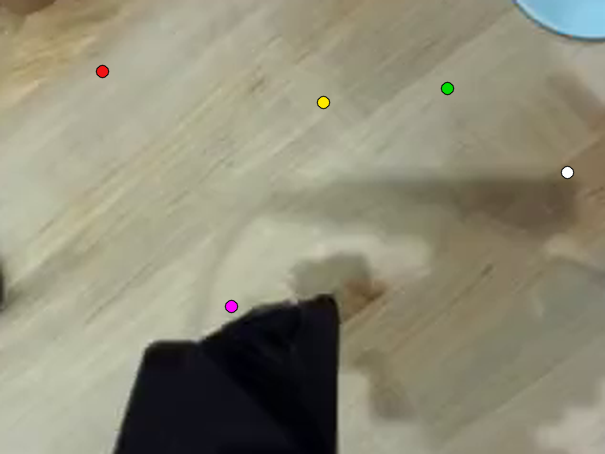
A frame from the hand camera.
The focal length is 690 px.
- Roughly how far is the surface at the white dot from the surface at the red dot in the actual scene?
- That's roughly 28.6 cm.
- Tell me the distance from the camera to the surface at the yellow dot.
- Roughly 41.8 cm from the viewpoint.
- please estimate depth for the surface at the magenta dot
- Depth: 41.8 cm.
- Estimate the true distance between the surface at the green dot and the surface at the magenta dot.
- Looks like 18.2 cm.
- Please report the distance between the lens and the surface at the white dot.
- Maybe 39.6 cm.
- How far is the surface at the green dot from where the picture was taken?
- Maybe 40.9 cm.
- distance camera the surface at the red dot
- Roughly 43.8 cm from the viewpoint.
